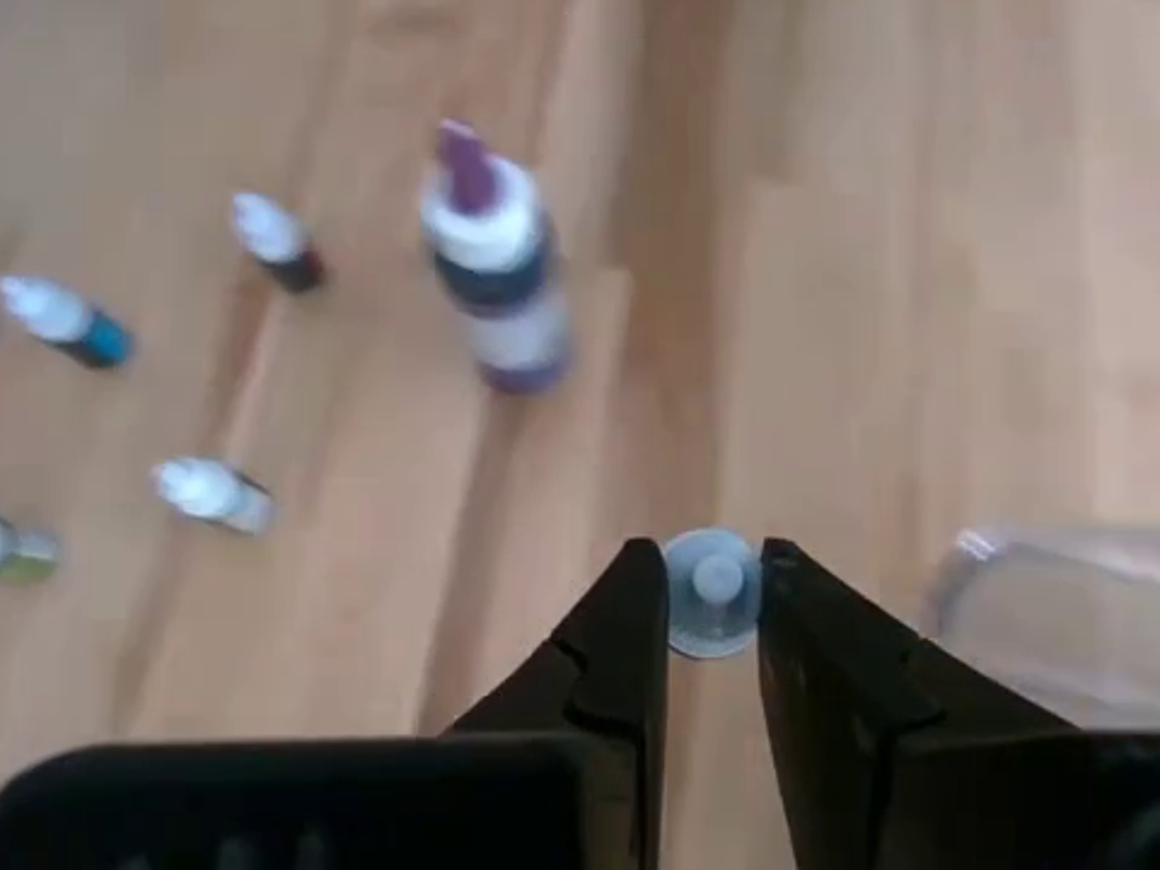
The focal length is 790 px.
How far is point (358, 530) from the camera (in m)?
0.268
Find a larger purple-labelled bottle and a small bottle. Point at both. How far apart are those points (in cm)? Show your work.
Larger purple-labelled bottle: at (479, 206), depth ~ 19.4 cm
Small bottle: at (61, 317), depth ~ 25.3 cm
Difference across the image ~ 15.0 cm
Depth difference = 25.3 - 19.4 = 5.9 cm
Distance = sqrt(difference across the image**2 + depth difference**2) = sqrt(15.0**2 + 5.9**2) = 16.1 cm
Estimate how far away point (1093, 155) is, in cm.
32.3
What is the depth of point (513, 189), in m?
0.199
